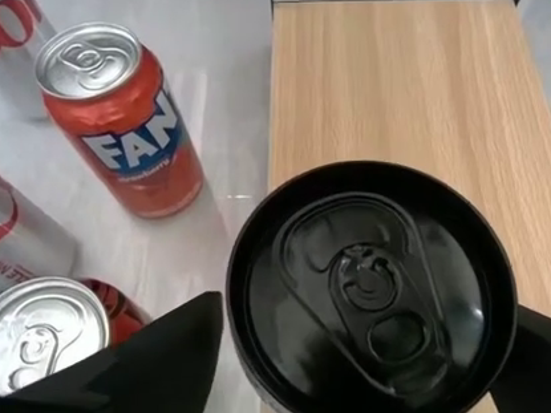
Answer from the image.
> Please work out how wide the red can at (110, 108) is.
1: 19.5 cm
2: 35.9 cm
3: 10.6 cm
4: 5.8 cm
4: 5.8 cm
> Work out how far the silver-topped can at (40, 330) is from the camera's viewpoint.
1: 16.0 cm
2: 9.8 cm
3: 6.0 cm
1: 16.0 cm
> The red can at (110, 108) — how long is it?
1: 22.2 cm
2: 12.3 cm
2: 12.3 cm
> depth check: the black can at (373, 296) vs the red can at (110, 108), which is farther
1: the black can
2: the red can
2: the red can
